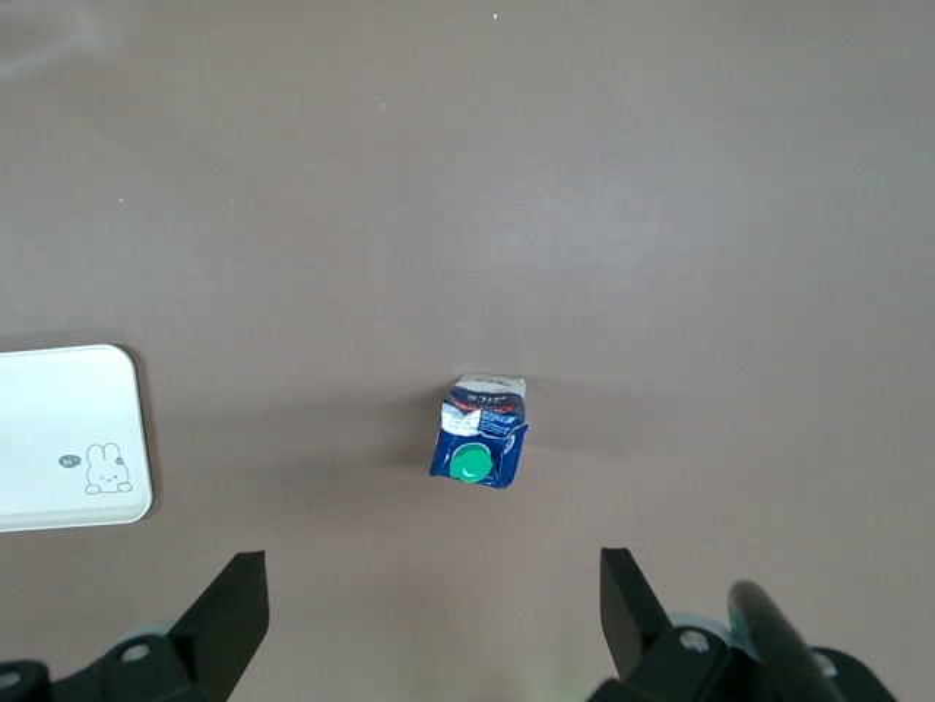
Input: For the milk at pixel (x=481, y=440), what's the left/right correction for the gripper? Measure in centimeters.
Output: Right by 2.2 centimetres.
Input: Would the gripper still be short of the milk at pixel (x=481, y=440) after advancing 38 centimetres in the direction it points? (yes/no)
Output: No.
